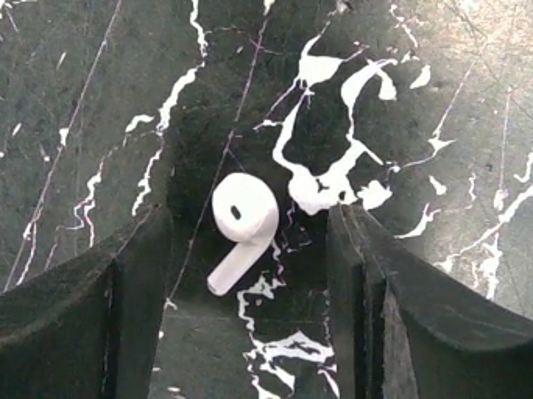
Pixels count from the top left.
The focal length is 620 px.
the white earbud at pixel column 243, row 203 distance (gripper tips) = 0.003 m
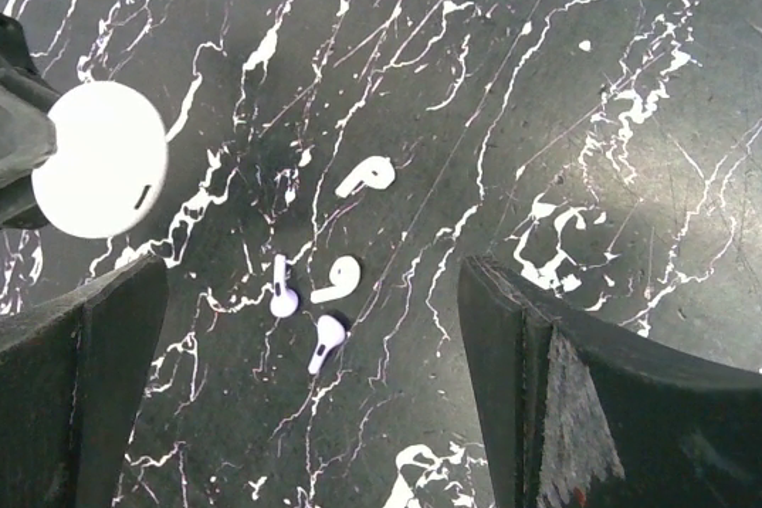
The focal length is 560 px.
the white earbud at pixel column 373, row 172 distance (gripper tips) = 0.132 m
